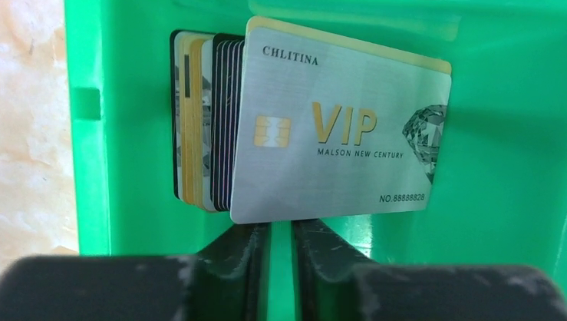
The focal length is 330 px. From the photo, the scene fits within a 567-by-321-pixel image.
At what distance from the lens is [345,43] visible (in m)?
0.095

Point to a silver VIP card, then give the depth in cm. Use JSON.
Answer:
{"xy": [341, 127], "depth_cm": 10.2}

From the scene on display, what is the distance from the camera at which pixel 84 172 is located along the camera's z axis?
7.4cm

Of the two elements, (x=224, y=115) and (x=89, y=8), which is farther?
(x=224, y=115)

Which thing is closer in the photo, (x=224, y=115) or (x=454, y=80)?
(x=224, y=115)

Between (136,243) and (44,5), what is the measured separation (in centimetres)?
12.2

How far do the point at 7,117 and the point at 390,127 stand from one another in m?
0.170

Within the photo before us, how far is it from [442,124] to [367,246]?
0.066 meters

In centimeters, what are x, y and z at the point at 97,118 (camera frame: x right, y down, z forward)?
(-4.1, -0.9, 7.2)

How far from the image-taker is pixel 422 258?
0.142 metres

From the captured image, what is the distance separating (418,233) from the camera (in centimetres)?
14.4

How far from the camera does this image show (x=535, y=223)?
0.094 m

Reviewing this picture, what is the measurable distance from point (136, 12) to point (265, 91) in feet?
0.116

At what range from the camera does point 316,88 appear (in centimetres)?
9.4

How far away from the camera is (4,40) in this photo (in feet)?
0.474

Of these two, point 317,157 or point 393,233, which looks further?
point 393,233

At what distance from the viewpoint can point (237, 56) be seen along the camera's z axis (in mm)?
89

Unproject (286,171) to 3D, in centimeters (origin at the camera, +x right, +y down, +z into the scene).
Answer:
(0.1, 0.3, 9.7)
